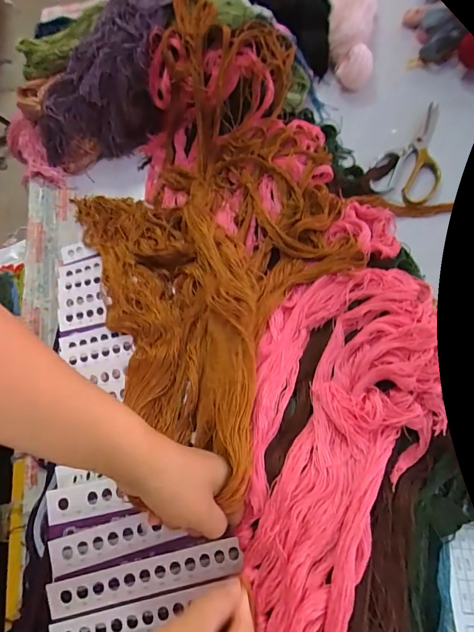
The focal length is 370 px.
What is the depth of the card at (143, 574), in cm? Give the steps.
Edges: (49, 604), (240, 554)
Real size parallel to the image plane ≈ 17.8 cm
Size in the image = √((240 − 49)² + (604 − 554)²) = 197 px
Distance = focal length × real size ÷ size in the image = 370 × 17.8 ÷ 197 = 33.4 cm
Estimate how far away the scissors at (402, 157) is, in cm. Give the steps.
Edges: (438, 113), (370, 187)
Real size parallel to the image plane ≈ 16.1 cm
Size in the image = √((438 − 370)² + (187 − 113)²) = 100 px
Distance = focal length × real size ÷ size in the image = 370 × 16.1 ÷ 100 = 59.6 cm
